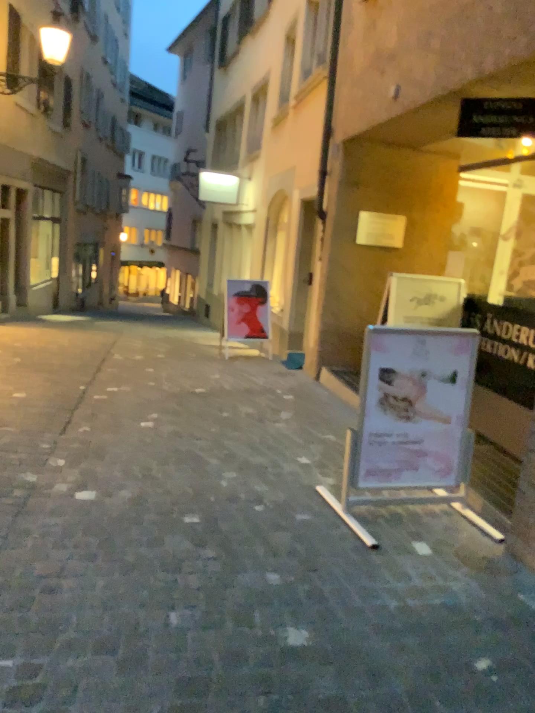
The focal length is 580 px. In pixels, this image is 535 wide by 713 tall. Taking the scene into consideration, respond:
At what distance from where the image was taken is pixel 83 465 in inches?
137

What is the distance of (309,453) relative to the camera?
3.97 m

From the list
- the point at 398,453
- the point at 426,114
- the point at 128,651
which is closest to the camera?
the point at 128,651

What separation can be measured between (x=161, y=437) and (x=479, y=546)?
2.21 metres

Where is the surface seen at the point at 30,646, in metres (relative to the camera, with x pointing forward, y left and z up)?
(1.90, 0.77, -0.97)

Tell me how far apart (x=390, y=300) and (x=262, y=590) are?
10.1 feet

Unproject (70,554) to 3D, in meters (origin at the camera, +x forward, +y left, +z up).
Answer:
(2.48, 0.84, -0.87)

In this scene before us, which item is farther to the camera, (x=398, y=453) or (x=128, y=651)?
(x=398, y=453)

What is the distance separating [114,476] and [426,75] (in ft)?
11.0

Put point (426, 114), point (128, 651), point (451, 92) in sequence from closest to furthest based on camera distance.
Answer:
point (128, 651) < point (451, 92) < point (426, 114)

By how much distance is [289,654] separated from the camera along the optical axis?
1.96 m

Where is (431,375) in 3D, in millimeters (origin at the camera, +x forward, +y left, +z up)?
(3113, -883, -146)

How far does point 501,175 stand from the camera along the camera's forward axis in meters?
4.55

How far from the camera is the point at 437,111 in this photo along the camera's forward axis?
4.21m

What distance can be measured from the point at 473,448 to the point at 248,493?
183 cm

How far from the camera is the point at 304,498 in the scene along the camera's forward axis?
3.25m

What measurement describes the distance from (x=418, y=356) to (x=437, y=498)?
33.7 inches

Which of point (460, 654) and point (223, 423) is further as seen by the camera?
point (223, 423)

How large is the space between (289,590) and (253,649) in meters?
0.39

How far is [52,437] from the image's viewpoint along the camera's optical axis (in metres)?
3.93

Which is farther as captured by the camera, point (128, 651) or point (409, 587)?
point (409, 587)

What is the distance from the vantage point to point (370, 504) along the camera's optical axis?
3.18 metres

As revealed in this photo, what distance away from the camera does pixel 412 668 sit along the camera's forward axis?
194cm
